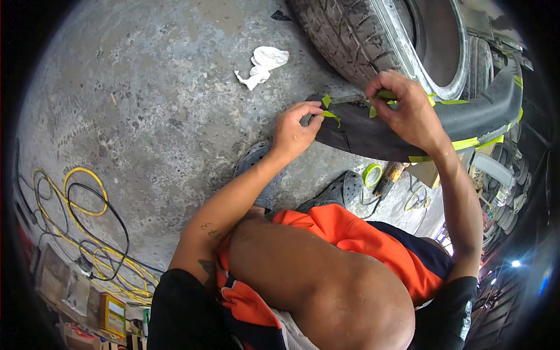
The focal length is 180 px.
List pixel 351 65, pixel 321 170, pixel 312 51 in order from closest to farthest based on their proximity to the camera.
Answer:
pixel 351 65
pixel 312 51
pixel 321 170

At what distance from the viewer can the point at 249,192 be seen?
32.2 cm

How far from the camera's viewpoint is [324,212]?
0.372 metres

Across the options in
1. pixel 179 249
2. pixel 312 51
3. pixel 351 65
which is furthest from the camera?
pixel 312 51

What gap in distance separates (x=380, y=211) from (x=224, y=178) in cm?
76.5

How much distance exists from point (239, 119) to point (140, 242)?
1.600 ft

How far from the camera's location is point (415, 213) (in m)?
1.135

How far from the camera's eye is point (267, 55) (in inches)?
11.83

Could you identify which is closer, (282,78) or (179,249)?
(179,249)

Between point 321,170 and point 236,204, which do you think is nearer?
point 236,204

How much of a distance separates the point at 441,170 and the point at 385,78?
0.151 metres

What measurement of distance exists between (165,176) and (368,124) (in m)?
0.456

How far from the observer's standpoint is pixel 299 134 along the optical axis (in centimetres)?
32.0

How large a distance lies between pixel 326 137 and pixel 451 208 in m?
0.315

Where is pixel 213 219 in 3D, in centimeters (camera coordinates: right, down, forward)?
(-12.5, 6.1, 28.4)

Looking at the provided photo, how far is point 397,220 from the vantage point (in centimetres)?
101.1

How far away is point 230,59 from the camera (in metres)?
0.287

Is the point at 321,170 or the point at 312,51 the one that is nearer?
the point at 312,51

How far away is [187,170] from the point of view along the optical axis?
377mm

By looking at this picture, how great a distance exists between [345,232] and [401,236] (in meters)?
0.116

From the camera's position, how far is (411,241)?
0.257 m

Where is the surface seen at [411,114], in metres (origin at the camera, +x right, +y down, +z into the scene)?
(0.157, -0.088, 0.173)

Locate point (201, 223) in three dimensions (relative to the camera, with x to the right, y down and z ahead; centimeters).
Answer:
(-14.3, 6.7, 27.3)
